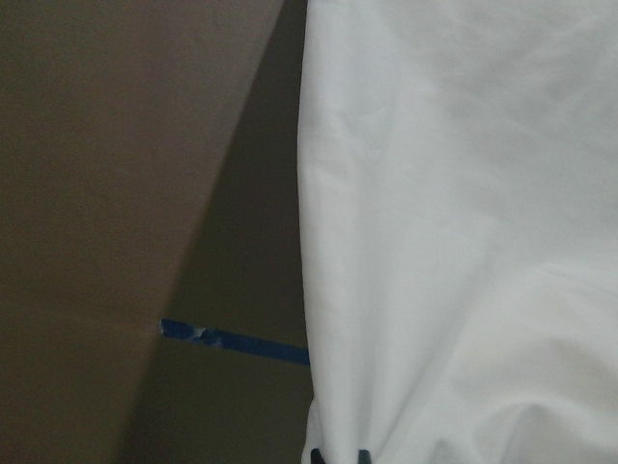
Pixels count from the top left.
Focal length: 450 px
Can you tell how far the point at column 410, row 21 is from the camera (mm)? 264 mm
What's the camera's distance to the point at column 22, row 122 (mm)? 230 mm
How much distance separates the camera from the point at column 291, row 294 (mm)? 266 mm
